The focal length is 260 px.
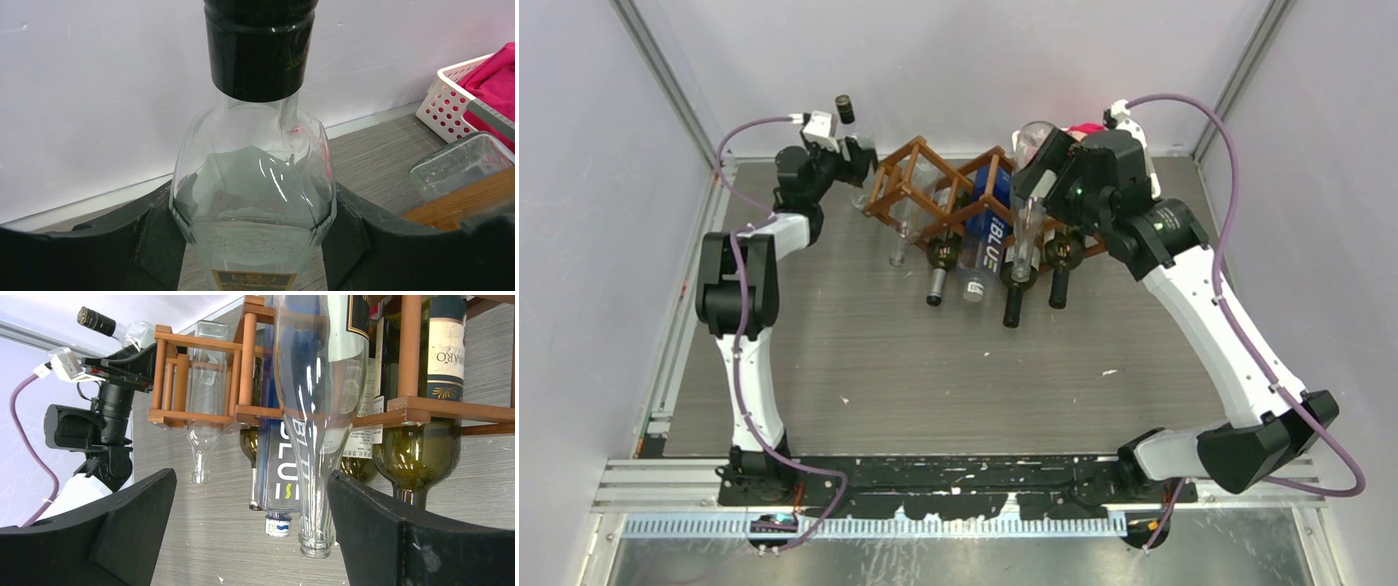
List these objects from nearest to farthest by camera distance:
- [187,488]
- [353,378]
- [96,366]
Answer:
[353,378]
[96,366]
[187,488]

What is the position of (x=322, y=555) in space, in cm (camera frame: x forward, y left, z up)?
(23.5, -6.1, -10.1)

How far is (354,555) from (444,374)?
19.2 cm

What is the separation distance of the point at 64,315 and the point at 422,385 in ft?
2.490

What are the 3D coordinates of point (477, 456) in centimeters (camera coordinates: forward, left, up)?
(34.4, -29.6, -1.7)

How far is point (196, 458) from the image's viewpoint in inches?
16.43

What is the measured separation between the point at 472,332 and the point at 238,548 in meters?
0.534

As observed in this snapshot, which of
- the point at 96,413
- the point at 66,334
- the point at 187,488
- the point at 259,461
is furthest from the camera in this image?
the point at 66,334

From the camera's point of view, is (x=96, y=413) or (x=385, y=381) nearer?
(x=385, y=381)

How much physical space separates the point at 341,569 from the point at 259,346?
0.377 m

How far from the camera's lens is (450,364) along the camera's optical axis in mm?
218

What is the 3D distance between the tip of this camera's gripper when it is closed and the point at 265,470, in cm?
16.8

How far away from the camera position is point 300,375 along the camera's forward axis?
223 mm

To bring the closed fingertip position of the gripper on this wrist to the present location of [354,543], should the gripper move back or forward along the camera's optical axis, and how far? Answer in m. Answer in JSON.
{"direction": "back", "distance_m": 0.039}

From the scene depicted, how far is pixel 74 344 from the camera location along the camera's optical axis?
0.738m

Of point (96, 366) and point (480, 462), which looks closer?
point (480, 462)

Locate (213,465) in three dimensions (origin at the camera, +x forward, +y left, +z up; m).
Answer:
(0.603, 0.092, -0.050)

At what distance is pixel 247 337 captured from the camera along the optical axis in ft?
0.882

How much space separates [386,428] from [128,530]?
0.751 ft

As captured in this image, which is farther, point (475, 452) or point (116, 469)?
point (116, 469)

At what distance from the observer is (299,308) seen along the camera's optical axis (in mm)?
216

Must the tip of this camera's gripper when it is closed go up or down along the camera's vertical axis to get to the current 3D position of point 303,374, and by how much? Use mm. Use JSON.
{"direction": "up", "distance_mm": 77}

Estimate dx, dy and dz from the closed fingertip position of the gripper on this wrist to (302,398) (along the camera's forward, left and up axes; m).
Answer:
(0.076, -0.044, 0.057)

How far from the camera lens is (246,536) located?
54.0 cm

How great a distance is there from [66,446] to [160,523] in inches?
14.71

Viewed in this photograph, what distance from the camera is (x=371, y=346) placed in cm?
25.7

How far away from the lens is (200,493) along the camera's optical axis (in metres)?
0.621
